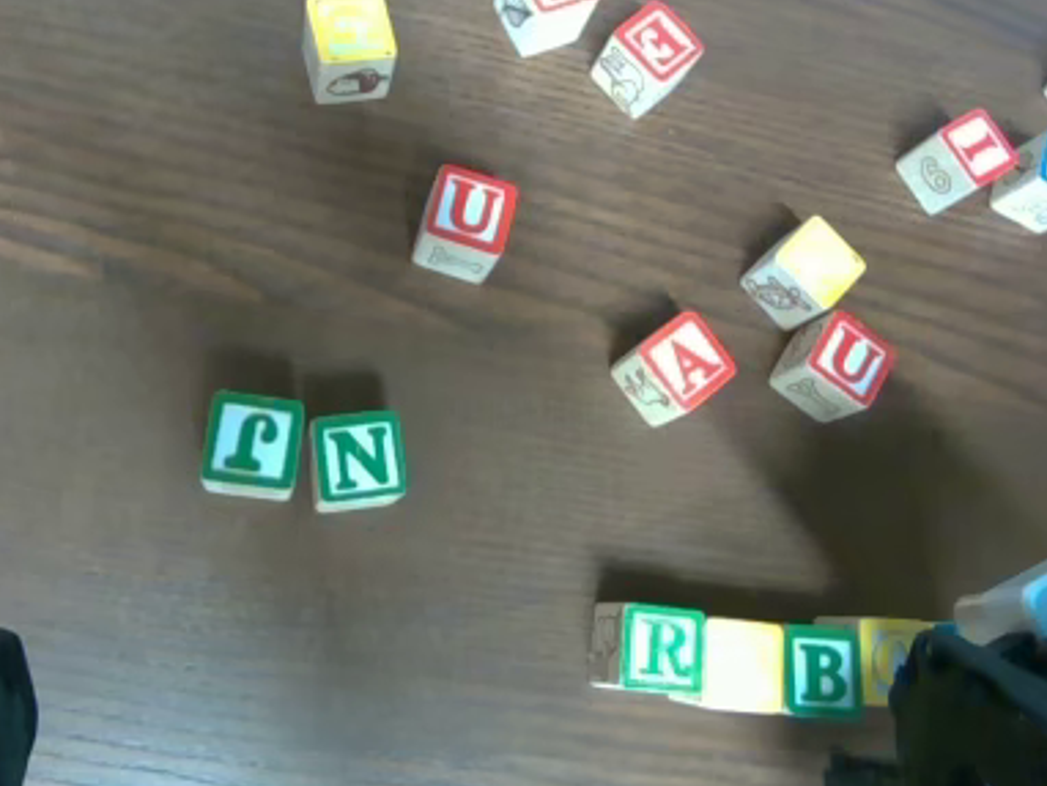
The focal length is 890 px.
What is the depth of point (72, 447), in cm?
30.9
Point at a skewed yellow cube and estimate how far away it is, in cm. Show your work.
Location: (349, 34)
Edge pixels: (304, 50), (394, 43)
Size in the image = sqrt((394 - 304)**2 + (50 - 43)**2) = 90 px
Actual size ~ 3.4 cm
Distance from the camera = focal length * actual size / size in the image = 890 * 3.4 / 90 = 33.6 cm
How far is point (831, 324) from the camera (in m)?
0.348
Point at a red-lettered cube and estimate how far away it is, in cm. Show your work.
Location: (678, 365)
Edge pixels: (634, 401), (717, 339)
Size in the image = sqrt((717 - 634)**2 + (401 - 339)**2) = 104 px
Actual size ~ 3.9 cm
Distance from the camera = focal length * actual size / size in the image = 890 * 3.9 / 104 = 33.4 cm
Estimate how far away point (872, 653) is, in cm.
31.7
